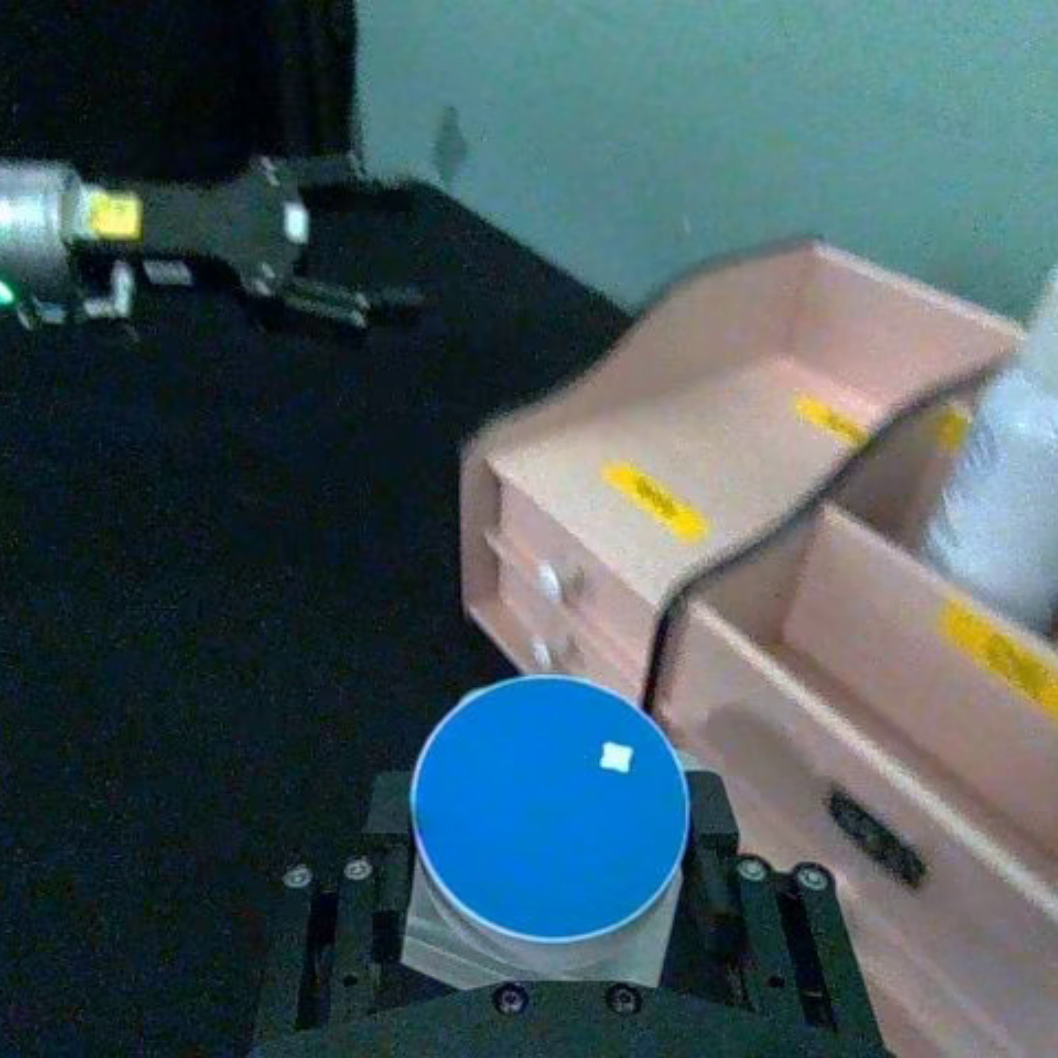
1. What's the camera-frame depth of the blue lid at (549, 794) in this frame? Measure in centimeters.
15.0 cm.
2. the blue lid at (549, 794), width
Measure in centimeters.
It's about 4.7 cm across.
